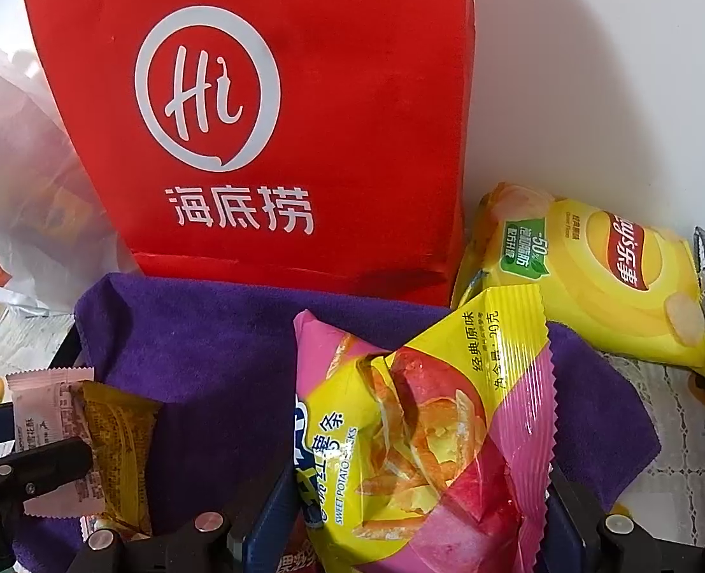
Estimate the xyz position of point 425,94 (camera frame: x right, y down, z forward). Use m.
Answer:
(0.023, -0.070, 0.127)

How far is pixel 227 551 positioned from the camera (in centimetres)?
6.7

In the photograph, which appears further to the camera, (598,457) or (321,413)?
(598,457)

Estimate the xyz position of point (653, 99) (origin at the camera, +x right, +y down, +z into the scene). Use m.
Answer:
(0.197, -0.142, 0.190)

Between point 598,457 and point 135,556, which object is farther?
point 598,457

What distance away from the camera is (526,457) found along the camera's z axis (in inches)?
3.31

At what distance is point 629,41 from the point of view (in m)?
0.171

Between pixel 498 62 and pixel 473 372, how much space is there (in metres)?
0.219

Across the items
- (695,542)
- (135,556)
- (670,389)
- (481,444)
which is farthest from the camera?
(670,389)

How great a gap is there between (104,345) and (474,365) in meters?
0.264

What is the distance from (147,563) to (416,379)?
0.081 meters

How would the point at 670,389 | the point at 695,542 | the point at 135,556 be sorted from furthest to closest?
the point at 670,389 → the point at 695,542 → the point at 135,556

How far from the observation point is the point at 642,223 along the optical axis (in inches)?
9.89

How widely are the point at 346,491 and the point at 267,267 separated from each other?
0.508ft

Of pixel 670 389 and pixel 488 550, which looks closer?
pixel 488 550

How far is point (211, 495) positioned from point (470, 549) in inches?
5.99

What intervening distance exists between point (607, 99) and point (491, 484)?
25.7 cm

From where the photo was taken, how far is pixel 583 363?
16.7cm

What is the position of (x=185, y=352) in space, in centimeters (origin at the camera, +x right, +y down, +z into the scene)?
(-11.3, 4.0, 24.4)

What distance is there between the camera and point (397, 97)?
0.131 m

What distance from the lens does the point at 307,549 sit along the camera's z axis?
0.332 ft

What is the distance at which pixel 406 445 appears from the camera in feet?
0.299

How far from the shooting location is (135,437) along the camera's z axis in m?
0.186
